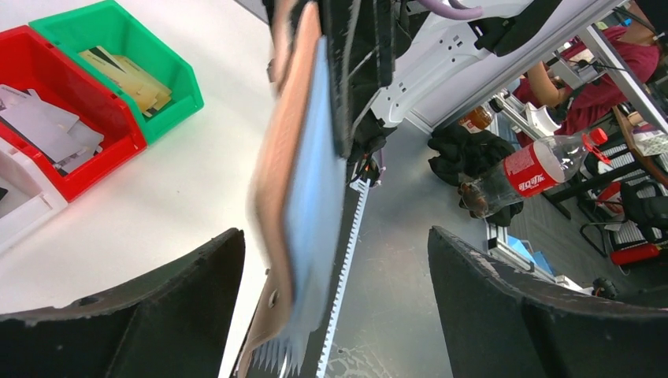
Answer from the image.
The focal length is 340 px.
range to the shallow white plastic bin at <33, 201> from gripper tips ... 382 millimeters
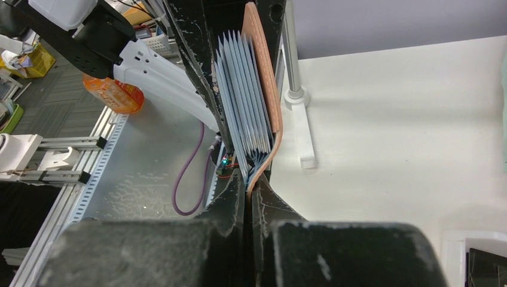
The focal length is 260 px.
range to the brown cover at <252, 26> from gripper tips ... 77 millimeters
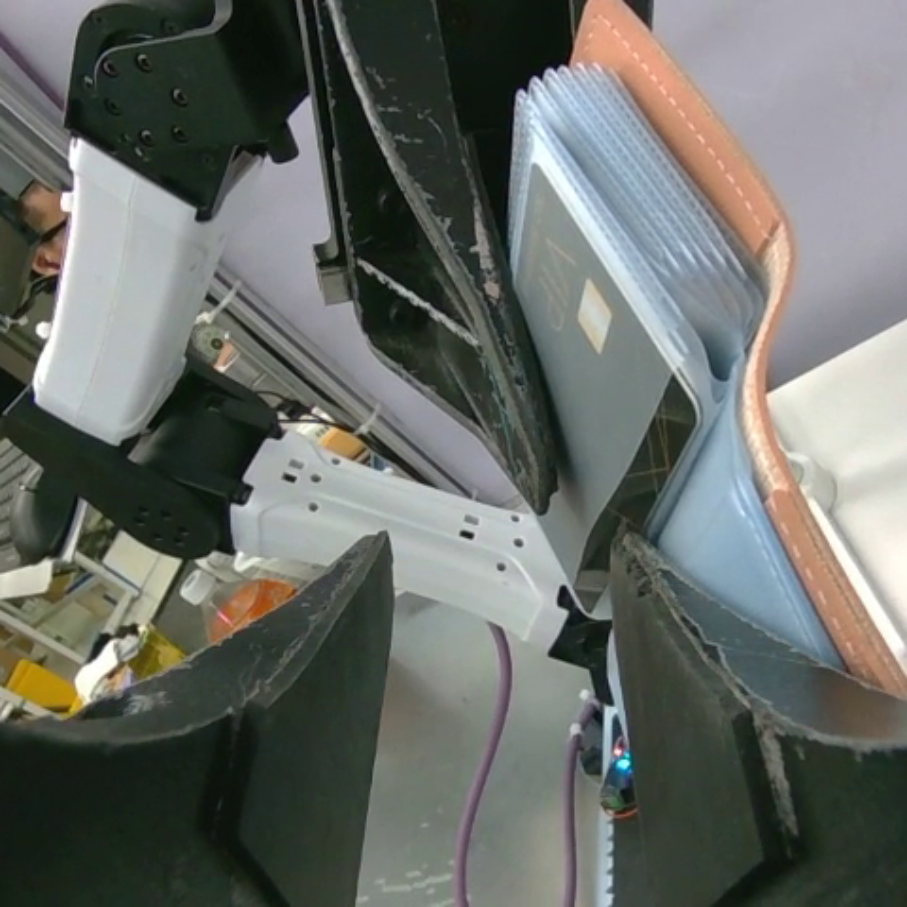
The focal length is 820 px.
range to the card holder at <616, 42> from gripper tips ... 89 millimeters
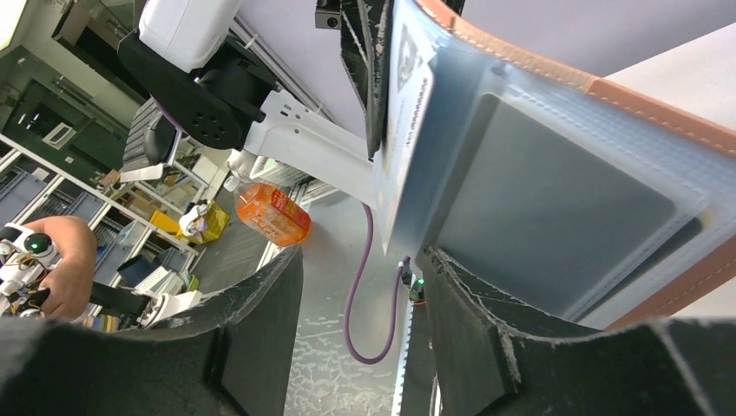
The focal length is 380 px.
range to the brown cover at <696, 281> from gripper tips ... 106 millimeters
